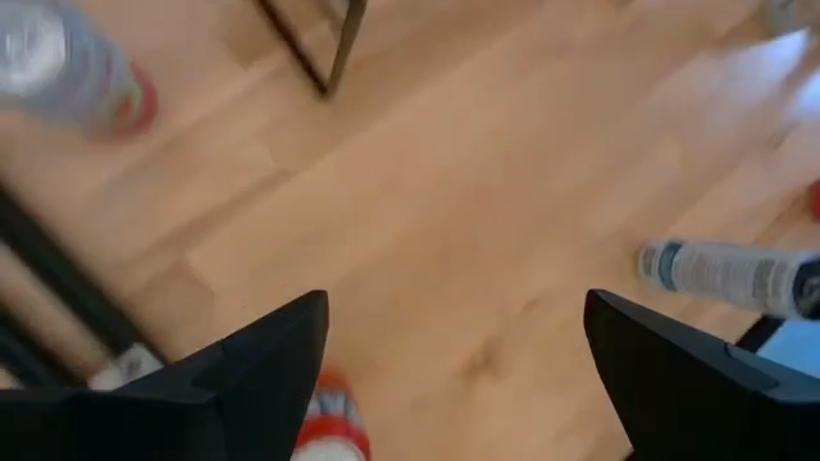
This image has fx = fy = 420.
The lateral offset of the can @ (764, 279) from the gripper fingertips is 274 millimeters right.
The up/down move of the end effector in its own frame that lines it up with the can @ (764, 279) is 93 millimeters down.
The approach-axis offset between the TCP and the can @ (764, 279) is 206 millimeters.
